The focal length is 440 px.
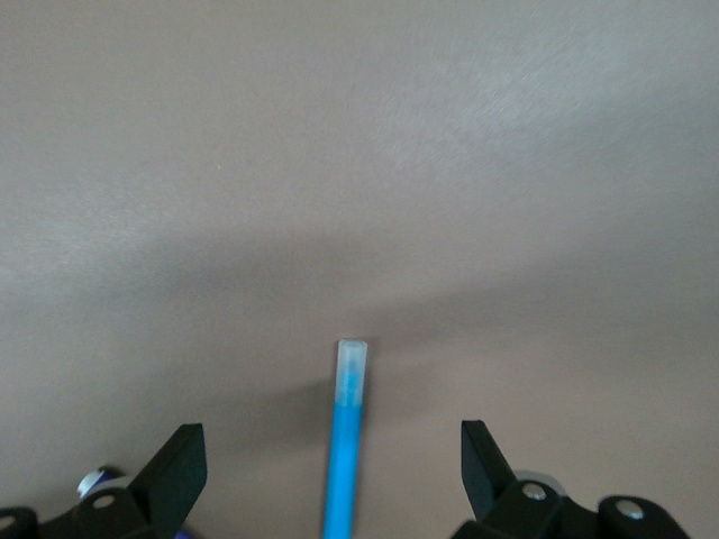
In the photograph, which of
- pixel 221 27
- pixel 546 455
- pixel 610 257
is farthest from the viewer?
pixel 546 455

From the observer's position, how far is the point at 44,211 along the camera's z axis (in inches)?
8.88

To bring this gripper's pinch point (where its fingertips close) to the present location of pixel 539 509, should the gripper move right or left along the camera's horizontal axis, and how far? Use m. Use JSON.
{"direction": "right", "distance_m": 0.051}

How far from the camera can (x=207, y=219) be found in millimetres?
229

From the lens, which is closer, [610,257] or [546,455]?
[610,257]

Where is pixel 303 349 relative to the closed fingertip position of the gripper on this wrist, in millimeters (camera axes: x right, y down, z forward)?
(-22, -16, 79)

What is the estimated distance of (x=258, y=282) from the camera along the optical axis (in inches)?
9.26

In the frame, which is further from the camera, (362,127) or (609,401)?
(609,401)

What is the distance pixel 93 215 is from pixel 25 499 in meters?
0.177

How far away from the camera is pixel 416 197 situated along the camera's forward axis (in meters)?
0.229

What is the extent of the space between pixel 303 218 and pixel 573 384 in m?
0.181

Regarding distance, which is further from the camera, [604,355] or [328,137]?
[604,355]

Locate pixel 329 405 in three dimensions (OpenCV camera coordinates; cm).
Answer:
(-1.9, 7.7, 24.9)

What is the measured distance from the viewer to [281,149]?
0.223m

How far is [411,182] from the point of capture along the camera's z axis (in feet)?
0.747

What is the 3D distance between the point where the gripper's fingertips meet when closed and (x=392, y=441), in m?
0.104

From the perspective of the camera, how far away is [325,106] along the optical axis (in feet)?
0.721

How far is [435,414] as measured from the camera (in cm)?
25.2

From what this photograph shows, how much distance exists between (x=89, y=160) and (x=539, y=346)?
262mm

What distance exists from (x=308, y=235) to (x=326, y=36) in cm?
9.9

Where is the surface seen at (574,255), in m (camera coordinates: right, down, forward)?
(0.116, -0.009, 0.237)

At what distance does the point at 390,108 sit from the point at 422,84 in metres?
0.020

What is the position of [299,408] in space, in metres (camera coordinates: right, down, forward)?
(-0.036, 0.079, 0.249)

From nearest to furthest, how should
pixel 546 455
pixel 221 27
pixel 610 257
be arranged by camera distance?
pixel 221 27, pixel 610 257, pixel 546 455

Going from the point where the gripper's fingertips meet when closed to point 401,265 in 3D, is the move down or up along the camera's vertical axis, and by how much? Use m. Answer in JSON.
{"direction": "up", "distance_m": 0.063}

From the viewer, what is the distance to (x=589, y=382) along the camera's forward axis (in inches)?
9.87

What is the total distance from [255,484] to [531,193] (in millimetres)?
230
